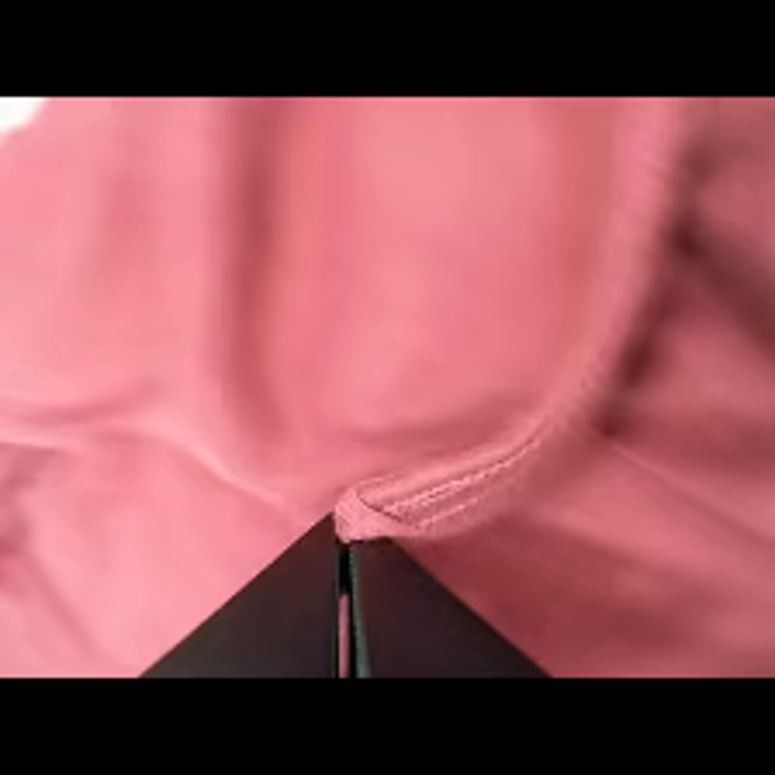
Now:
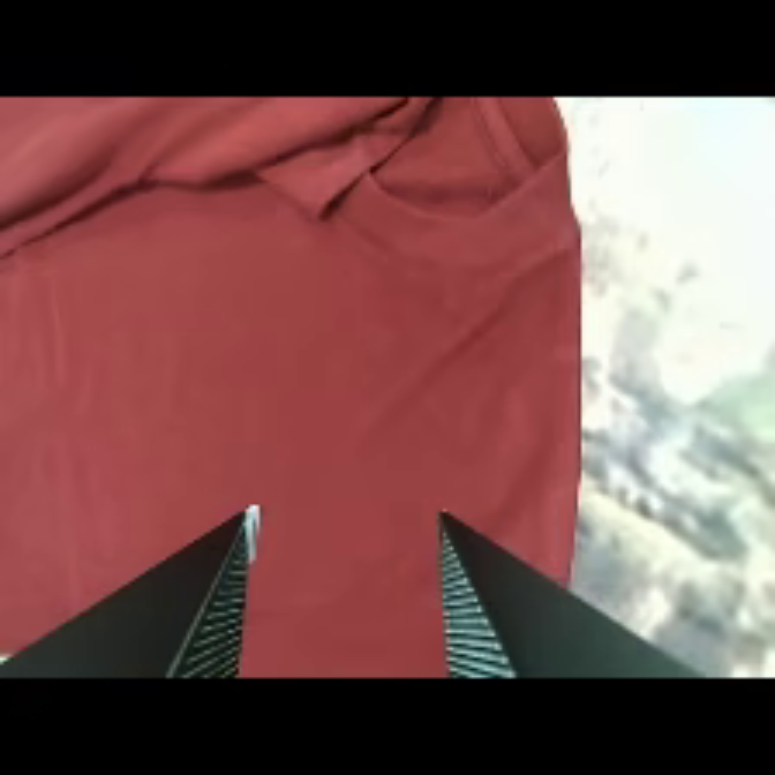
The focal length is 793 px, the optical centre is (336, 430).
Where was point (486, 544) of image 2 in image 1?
on the gripper
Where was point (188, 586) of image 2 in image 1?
on the gripper
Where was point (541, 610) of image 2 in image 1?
on the gripper
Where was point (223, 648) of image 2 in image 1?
on the gripper
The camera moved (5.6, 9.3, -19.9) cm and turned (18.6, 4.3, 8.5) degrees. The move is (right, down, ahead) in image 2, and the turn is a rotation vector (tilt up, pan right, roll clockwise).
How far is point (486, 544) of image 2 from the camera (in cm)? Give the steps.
Match in image 1: it moves with the camera, so can't triangulate
Depth ~ 17.6 cm
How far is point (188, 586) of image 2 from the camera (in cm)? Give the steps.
Match in image 1: it moves with the camera, so can't triangulate
Depth ~ 15.3 cm
